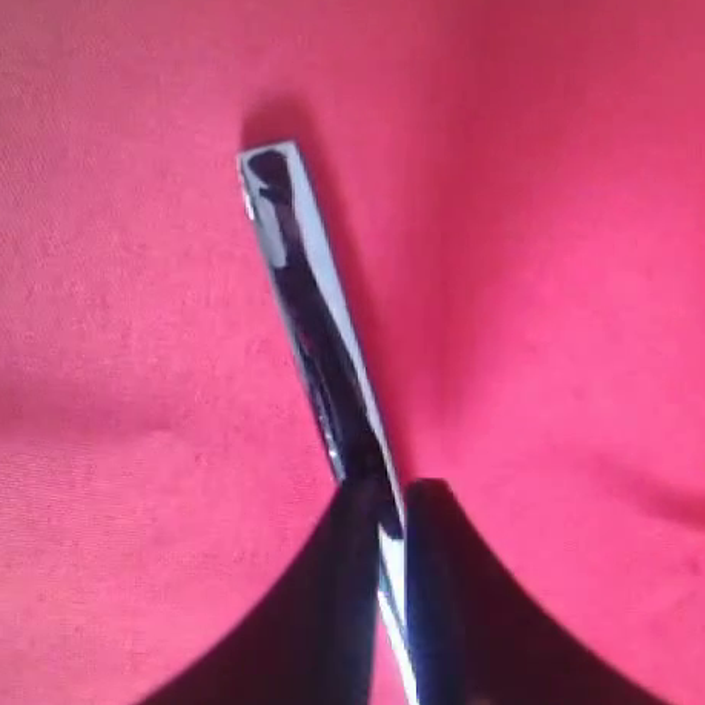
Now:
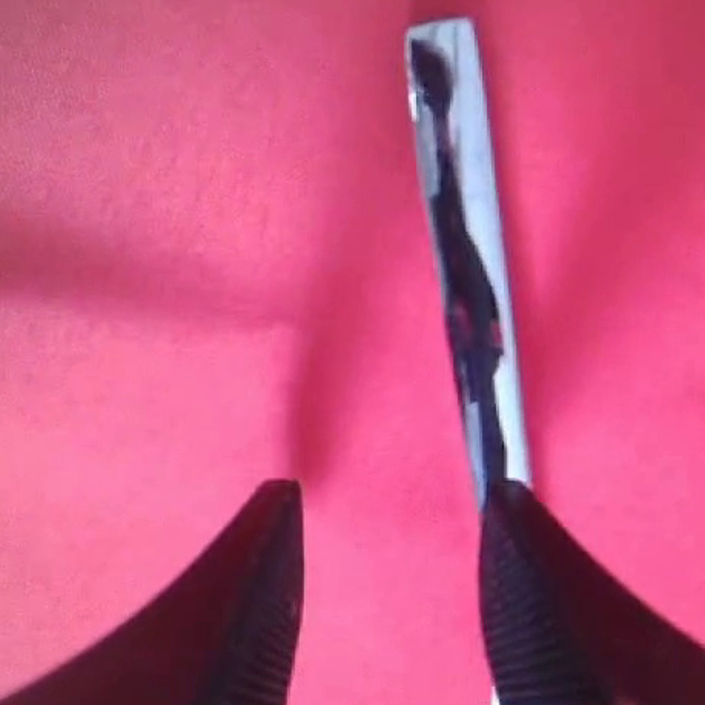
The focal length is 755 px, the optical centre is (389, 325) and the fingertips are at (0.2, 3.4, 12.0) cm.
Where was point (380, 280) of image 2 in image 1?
[252, 387]
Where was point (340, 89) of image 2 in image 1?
[184, 214]
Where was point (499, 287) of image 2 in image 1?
[360, 370]
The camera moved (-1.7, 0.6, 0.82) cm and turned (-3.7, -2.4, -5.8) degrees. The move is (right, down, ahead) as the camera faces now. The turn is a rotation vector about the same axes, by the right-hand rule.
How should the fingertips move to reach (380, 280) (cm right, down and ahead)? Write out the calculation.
In image 1: (252, 387)
Lens distortion: small
Without the rotation = (252, 387) rotated by (3.7, 2.4, 5.8) degrees = (282, 326)
Shift in x = 282 − 380 = -98 px
Pixels from centre = 282 − 389 = -107 px
Depth = (focal length × move right − pixels from centre × move ahead) / shift = (755 × (-1.7) − (-107) × 0.82) / (-98) = (-1283.5 − (-87.74)) / (-98) = -1195.76 / (-98) = 12.2 cm
Right of the camera = (x − centre x) × depth / focal length = (380 − 389) × 12.2 / 755 = -0.1 cm
Down from the camera = (y − centre y) × depth / focal length = (280 − 325) × 12.2 / 755 = -0.7 cm
From the fingertips = (right, down, depth) − fingertips = (-0.1, -0.7, 12.2) − (0.2, 3.4, 12.0) = (-0.3, -4.1, 0.2) cm
Between the fingers? no
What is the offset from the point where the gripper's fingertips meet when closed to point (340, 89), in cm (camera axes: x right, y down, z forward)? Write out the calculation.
In image 1: (184, 214)
Lens distortion: small
Without the rotation = (184, 214) rotated by (3.7, 2.4, 5.8) degrees = (230, 146)
Shift in x = 230 − 340 = -110 px
Pixels from centre = 230 − 389 = -159 px
Depth = (focal length × move right − pixels from centre × move ahead) / shift = (755 × (-1.7) − (-159) × 0.82) / (-110) = (-1283.5 − (-130.38)) / (-110) = -1153.12 / (-110) = 10.5 cm
Right of the camera = (x − centre x) × depth / focal length = (340 − 389) × 10.5 / 755 = -0.7 cm
Down from the camera = (y − centre y) × depth / focal length = (89 − 325) × 10.5 / 755 = -3.3 cm
From the fingertips = (right, down, depth) − fingertips = (-0.7, -3.3, 10.5) − (0.2, 3.4, 12.0) = (-0.9, -6.7, -1.5) cm
Between the fingers? no
